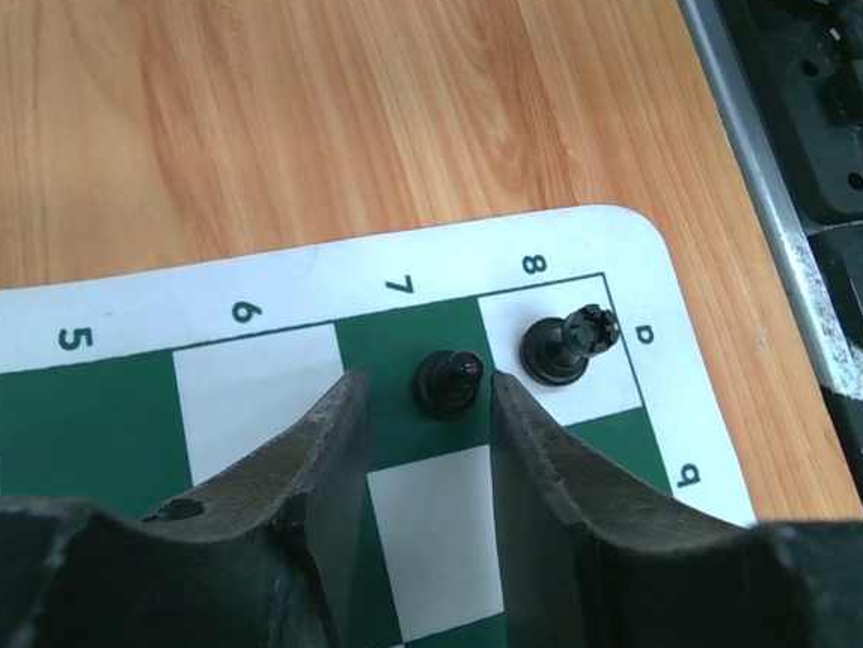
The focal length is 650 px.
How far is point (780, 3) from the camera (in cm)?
21.4
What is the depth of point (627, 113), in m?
0.197
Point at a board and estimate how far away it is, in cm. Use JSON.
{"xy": [94, 389], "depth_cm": 14.1}
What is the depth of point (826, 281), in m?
0.197
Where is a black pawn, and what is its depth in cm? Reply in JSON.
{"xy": [449, 371], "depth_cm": 15.3}
